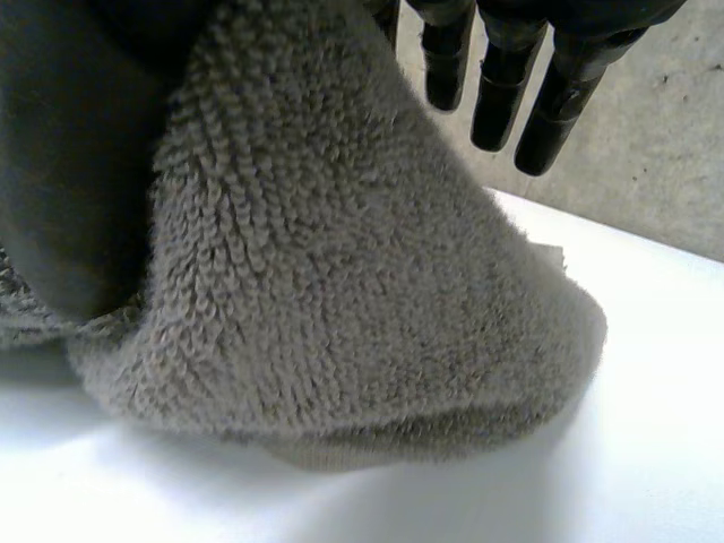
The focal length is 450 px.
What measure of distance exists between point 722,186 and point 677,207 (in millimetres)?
40

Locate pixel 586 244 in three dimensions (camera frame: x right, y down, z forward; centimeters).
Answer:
(21.5, -2.2, 41.8)

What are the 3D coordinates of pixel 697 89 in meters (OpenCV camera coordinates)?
(0.322, -0.169, 0.419)

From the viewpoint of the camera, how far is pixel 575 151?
1.631 feet

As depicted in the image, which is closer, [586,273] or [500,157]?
[586,273]

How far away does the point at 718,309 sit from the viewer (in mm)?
338

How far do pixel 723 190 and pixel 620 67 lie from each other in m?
0.158

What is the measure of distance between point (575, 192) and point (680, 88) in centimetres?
13.5

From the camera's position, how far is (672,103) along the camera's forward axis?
17.06 inches

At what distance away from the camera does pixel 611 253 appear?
1.331 ft

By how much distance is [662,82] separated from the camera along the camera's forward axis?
17.11 inches

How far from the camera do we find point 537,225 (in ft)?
1.495

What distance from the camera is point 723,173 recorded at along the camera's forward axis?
42.0 cm

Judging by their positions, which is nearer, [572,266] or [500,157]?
[572,266]

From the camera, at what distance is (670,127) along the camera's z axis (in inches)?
17.24

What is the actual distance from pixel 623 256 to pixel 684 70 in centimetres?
19.2

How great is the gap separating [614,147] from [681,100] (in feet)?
0.225

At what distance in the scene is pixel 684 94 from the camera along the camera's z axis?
42.6 centimetres

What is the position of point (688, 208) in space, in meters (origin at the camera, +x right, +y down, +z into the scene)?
(0.331, -0.059, 0.442)

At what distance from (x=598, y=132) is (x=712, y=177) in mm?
113
